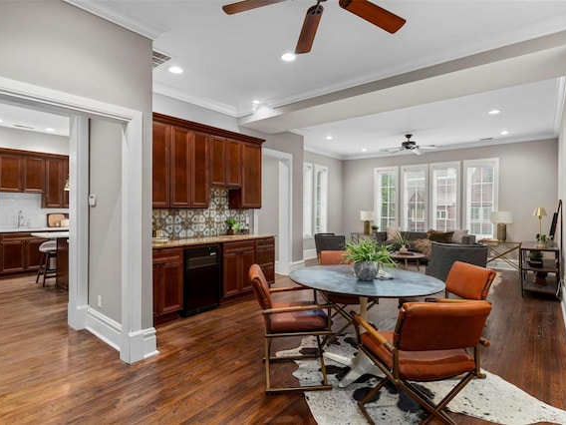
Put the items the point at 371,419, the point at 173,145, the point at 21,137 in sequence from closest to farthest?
the point at 371,419, the point at 173,145, the point at 21,137

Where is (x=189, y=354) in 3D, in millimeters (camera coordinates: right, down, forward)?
(-881, 1342, 3121)

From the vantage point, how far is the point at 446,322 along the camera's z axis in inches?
69.3

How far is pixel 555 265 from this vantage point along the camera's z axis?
5.30 meters

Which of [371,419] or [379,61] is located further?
[379,61]

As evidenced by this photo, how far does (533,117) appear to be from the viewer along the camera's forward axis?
589 cm

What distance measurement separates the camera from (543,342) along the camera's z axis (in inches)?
134

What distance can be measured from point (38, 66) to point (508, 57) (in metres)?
4.02

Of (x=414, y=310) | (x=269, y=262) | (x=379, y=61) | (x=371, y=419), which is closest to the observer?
(x=414, y=310)

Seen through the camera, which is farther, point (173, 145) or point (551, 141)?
point (551, 141)

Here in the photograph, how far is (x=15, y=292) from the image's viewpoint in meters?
5.33

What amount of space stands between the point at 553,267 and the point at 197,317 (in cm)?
551

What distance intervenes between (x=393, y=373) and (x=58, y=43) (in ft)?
10.6

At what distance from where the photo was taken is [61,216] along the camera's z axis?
7.59 metres

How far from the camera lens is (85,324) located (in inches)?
148

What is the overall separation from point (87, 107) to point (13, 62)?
1.65 ft

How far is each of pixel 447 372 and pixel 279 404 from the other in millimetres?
1148

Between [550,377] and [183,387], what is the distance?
2943 mm

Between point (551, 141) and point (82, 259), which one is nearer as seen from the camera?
point (82, 259)

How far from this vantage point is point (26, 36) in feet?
7.60

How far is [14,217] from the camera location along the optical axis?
276 inches

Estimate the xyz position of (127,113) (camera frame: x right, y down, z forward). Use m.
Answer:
(-1.37, -0.87, 2.89)

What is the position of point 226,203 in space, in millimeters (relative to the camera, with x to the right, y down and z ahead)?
(-963, -162, 5644)
